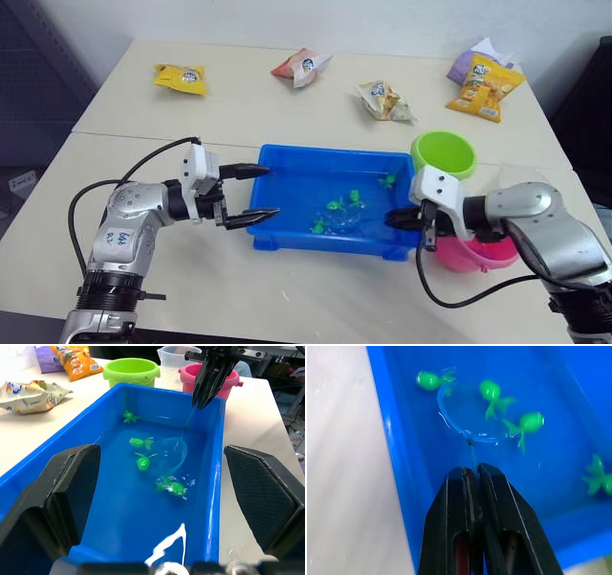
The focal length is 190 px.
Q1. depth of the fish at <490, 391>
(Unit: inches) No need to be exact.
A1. About 6 inches

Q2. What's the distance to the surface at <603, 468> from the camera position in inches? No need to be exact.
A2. About 7 inches

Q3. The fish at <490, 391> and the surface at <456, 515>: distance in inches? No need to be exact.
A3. About 5 inches

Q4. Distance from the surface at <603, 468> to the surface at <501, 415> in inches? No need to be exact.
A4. About 4 inches

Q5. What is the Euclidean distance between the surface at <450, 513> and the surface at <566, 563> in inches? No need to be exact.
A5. About 3 inches

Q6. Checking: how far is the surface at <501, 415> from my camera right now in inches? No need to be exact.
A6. About 6 inches

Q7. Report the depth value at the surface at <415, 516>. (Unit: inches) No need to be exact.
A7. About 3 inches

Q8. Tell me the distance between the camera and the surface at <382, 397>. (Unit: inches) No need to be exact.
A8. About 4 inches

